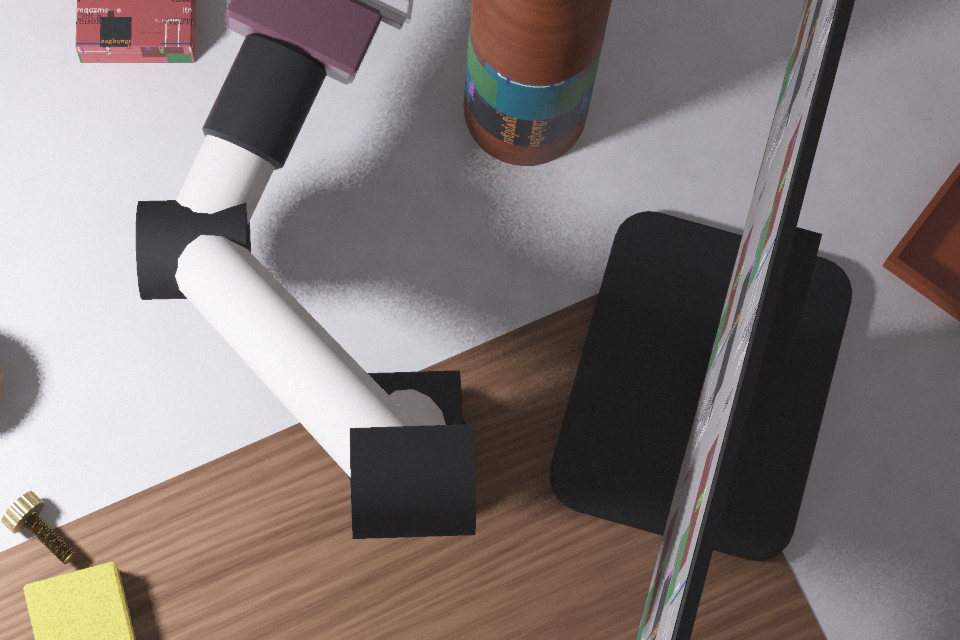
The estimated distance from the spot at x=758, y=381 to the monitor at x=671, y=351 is 0.15 m.
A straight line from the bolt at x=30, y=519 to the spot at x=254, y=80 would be 0.33 m long.
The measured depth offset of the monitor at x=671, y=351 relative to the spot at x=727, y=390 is 0.36 m.
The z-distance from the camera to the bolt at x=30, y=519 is 1.63 m.
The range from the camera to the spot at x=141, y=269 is 1.56 m.
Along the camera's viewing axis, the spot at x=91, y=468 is 1.66 m out.
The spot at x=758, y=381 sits 1.54 m from the camera.
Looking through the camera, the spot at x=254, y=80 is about 1.57 m away.
